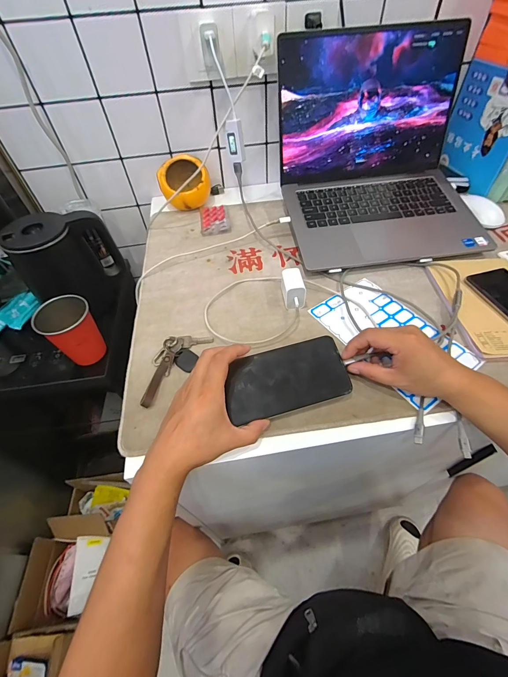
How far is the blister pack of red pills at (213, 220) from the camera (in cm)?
60.3
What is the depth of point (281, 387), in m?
0.350
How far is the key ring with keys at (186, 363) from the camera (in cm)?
38.9
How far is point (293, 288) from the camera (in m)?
0.425
